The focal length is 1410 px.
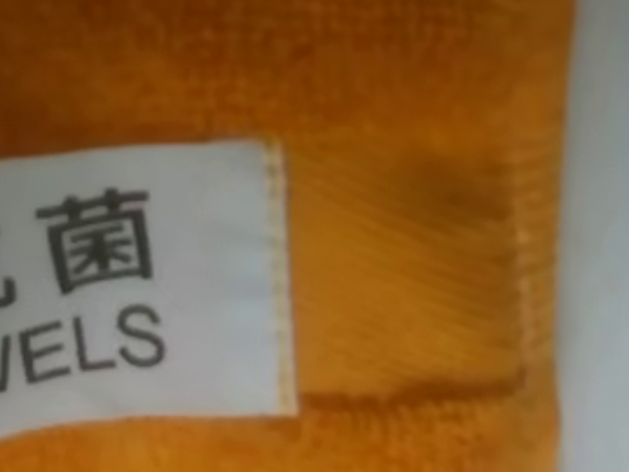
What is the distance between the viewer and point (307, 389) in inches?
5.52

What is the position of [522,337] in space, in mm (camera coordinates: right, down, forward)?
(20, 10, 140)

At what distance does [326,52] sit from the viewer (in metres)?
0.13

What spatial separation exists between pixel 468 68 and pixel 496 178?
0.01m

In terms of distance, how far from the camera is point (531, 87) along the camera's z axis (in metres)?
0.13

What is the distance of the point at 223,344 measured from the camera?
0.14 meters

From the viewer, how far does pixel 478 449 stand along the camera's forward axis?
0.467 ft

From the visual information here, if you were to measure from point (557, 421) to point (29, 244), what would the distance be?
5.6cm

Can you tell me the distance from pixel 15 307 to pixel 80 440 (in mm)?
18

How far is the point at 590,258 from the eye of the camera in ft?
0.49

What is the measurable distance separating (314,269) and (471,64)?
25 millimetres

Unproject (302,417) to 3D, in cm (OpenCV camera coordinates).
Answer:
(-0.1, 1.8, 14.2)

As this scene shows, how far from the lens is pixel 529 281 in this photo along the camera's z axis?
13.9 cm

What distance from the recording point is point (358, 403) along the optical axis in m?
0.14

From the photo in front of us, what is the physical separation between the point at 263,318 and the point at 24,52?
1.33 inches

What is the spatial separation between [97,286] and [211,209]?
0.01 m

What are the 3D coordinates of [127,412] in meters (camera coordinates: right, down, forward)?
(-0.019, 0.018, 0.144)

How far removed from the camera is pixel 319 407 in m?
0.14
